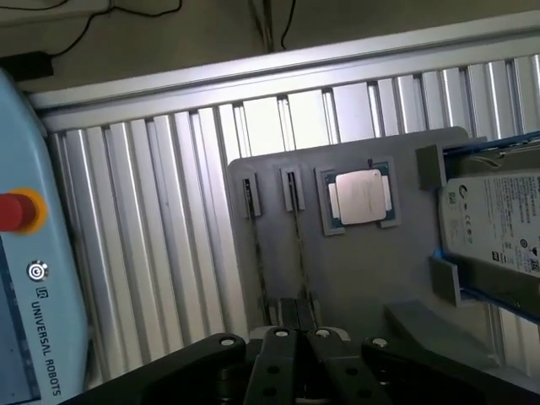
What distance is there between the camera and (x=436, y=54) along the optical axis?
0.287m

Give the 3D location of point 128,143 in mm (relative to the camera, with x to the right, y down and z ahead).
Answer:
(-125, -55, 293)

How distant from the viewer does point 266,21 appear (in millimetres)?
1086

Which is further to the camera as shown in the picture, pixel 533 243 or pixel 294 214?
pixel 294 214

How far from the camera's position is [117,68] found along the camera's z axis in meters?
1.123

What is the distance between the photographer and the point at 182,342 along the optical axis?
11.65 inches

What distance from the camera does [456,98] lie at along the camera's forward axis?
28.6 cm

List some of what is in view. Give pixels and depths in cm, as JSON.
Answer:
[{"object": "ram", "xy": [297, 248], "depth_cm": 28.6}]

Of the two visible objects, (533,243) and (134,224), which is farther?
(134,224)

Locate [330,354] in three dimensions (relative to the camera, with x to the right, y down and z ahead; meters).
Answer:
(0.017, 0.042, 0.093)

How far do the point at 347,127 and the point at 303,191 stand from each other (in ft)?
0.222

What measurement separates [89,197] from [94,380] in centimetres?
16.7

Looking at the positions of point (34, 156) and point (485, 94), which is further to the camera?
point (485, 94)

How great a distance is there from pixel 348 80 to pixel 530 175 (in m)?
0.161

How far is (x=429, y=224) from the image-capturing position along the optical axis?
28.4 cm

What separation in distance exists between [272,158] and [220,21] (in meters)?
1.024

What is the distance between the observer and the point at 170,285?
0.295 meters

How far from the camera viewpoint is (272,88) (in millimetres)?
288
